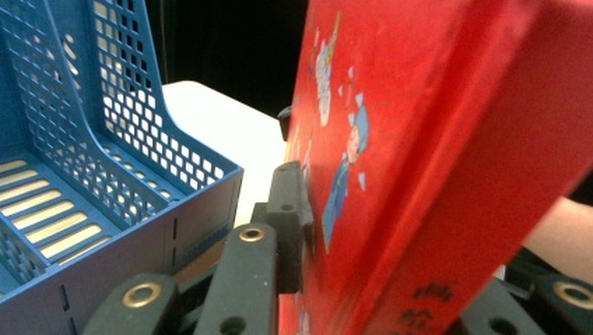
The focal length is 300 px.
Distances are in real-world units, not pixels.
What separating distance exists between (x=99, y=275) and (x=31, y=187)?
201 mm

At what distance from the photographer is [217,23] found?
1484 millimetres

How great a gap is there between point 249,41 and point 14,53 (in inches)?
49.07

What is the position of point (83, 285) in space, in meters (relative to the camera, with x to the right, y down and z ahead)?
(-0.136, 0.076, 0.192)

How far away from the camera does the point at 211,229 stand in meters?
0.302

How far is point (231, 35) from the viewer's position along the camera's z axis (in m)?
1.471

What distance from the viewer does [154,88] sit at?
1.070 feet

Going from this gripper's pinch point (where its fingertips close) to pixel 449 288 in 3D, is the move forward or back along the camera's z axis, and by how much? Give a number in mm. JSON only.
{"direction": "back", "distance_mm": 65}

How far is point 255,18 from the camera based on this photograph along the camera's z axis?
136.8 cm

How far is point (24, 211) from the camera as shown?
0.292 meters

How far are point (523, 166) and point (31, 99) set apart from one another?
1.338 feet

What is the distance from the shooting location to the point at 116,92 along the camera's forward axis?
36.7cm

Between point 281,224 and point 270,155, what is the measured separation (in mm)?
421

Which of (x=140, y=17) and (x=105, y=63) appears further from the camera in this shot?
(x=105, y=63)

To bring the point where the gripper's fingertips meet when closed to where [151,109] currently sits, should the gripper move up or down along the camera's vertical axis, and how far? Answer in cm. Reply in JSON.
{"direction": "up", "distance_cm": 7.2}

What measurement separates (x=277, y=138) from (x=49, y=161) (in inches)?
12.99

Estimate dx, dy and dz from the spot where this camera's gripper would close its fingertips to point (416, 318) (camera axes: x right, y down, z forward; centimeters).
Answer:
(1.0, 2.0, -6.0)

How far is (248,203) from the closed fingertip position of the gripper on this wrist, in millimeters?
292

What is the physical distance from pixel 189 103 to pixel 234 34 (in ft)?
3.365

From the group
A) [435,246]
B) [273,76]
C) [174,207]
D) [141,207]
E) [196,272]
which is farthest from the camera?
[273,76]

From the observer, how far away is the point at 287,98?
4.731ft

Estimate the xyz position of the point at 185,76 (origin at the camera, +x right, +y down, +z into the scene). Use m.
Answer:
(-0.588, -0.485, 1.609)

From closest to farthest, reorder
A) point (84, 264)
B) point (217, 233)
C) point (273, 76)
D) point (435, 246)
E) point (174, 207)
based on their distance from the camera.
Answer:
point (435, 246)
point (84, 264)
point (174, 207)
point (217, 233)
point (273, 76)

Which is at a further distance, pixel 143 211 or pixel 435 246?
pixel 143 211

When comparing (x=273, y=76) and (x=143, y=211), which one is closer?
(x=143, y=211)

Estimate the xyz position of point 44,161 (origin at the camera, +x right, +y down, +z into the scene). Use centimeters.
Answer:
(-29.0, -0.7, 34.6)

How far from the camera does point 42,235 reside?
0.921ft
